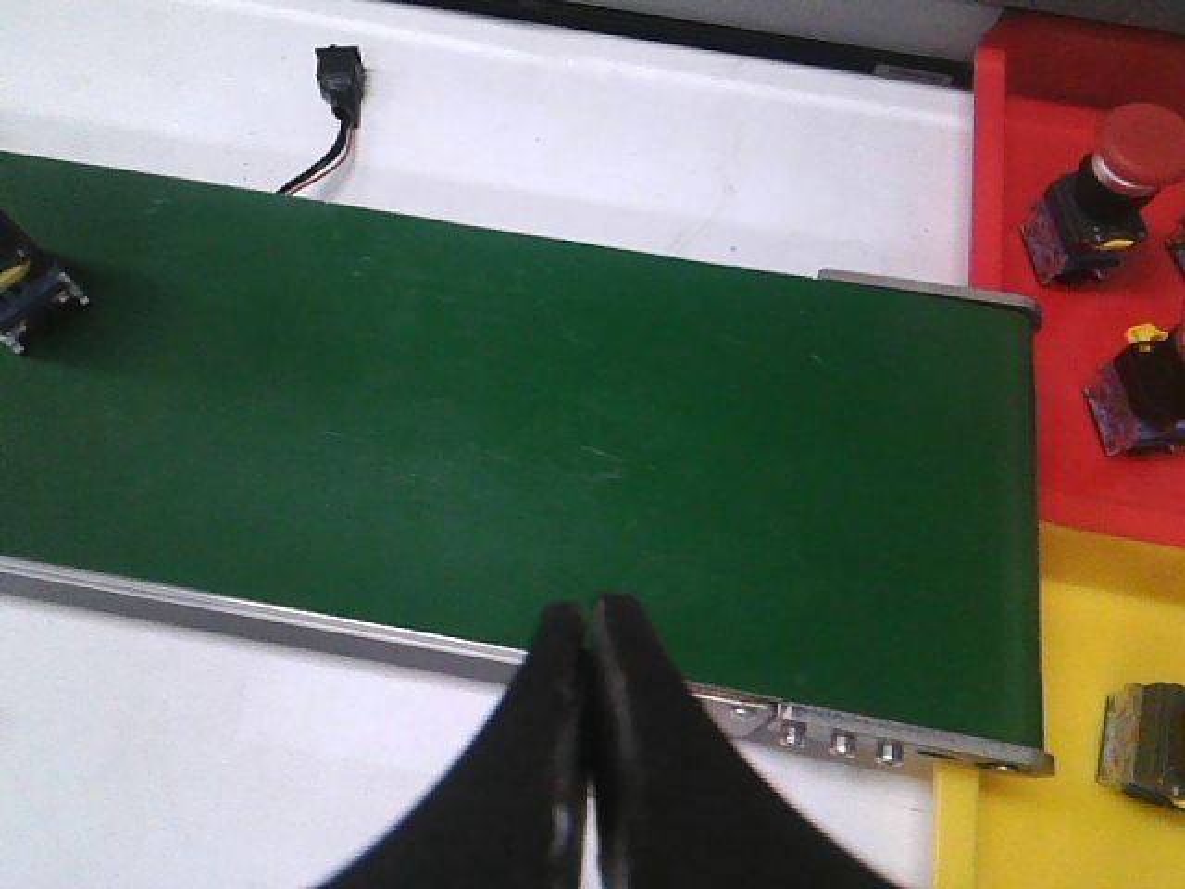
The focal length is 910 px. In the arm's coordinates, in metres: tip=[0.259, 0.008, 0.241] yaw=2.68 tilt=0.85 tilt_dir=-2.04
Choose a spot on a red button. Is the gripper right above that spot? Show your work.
Red button: pixel (1141, 137)
Spot straight below the gripper: (611, 806)
Gap right in the picture ≈ 0.203 m
Gap up in the picture ≈ 0.224 m
Picture right, in the arm's axes = (cos(yaw), sin(yaw)) = (cos(2.68), sin(2.68)) = (-0.895, 0.445)
Picture up, in the arm's axes = (-sin(yaw), cos(yaw)) = (-0.445, -0.895)
Move = gap right * picture right + gap up * picture up = 0.203 * (-0.895, 0.445) + 0.224 * (-0.445, -0.895) = (-0.281, -0.110) m
Goal = tip + move = (0.259, 0.008) + (-0.281, -0.110) = (-0.022, -0.102) m
Distance to move = sqrt((-0.281)^2 + (-0.110)^2) = 0.302 m
Lined up (within 0.02 m)? 0.302 >= 0.02, so no
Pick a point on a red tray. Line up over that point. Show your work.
Red tray: pixel (1050, 73)
Spot straight below the gripper: (611, 806)
Gap right in the picture ≈ 0.216 m
Gap up in the picture ≈ 0.320 m
Picture right, in the arm's axes = (cos(yaw), sin(yaw)) = (cos(2.68), sin(2.68)) = (-0.895, 0.445)
Picture up, in the arm's axes = (-sin(yaw), cos(yaw)) = (-0.445, -0.895)
Move = gap right * picture right + gap up * picture up = 0.216 * (-0.895, 0.445) + 0.320 * (-0.445, -0.895) = (-0.336, -0.190) m
Goal = tip + move = (0.259, 0.008) + (-0.336, -0.190) = (-0.077, -0.182) m
Distance to move = sqrt((-0.336)^2 + (-0.190)^2) = 0.386 m
Already lined up (within 0.02 m)? 0.386 >= 0.02, so no
